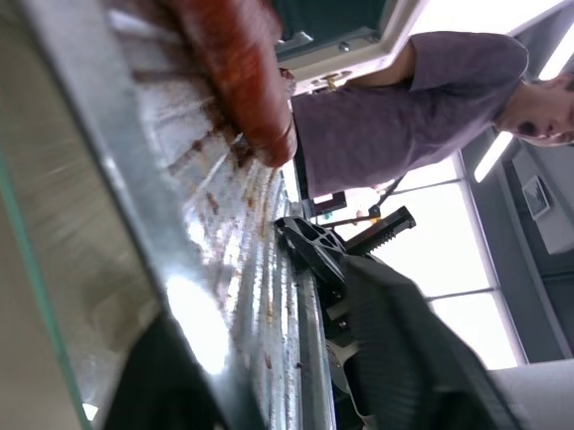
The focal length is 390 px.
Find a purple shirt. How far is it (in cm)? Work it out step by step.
Pixel: (365, 136)
Edges: (305, 161), (523, 47)
Size in pixels = √((523 - 305)² + (161 - 47)²) = 246 px
Physical size ≈ 57.5 cm
Distance = focal length · physical size / size in pixels = 390 · 57.5 / 246 = 91.2 cm
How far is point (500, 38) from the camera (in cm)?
90.9
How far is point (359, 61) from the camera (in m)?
0.353
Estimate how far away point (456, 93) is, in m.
0.940
